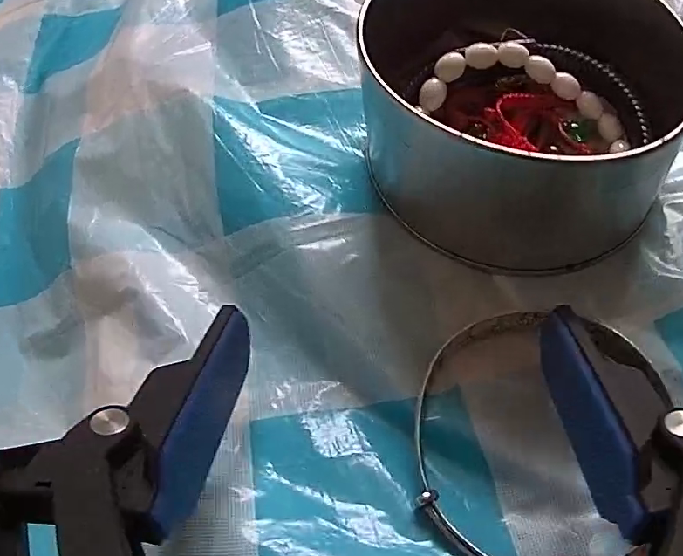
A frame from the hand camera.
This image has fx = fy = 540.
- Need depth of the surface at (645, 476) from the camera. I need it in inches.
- The depth is 2.7 inches.
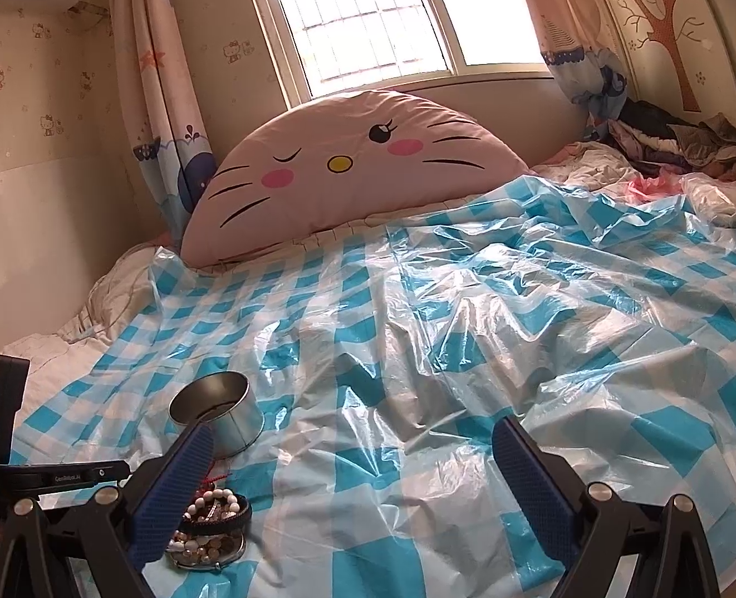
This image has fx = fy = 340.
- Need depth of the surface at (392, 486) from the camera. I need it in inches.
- The depth is 8.5 inches.
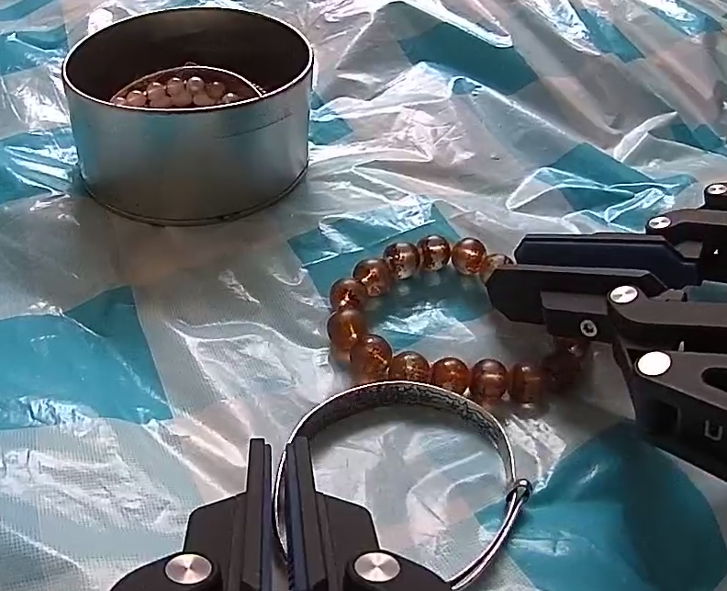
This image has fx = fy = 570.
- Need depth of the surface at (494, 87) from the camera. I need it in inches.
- The depth is 10.8 inches.
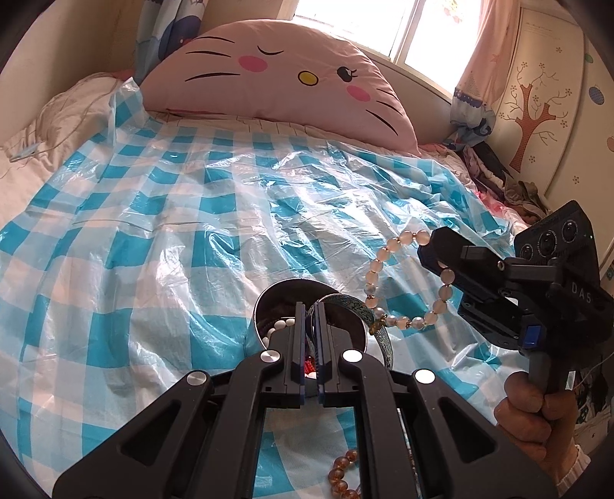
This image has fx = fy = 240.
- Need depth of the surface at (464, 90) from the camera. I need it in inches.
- The depth is 34.3 inches.
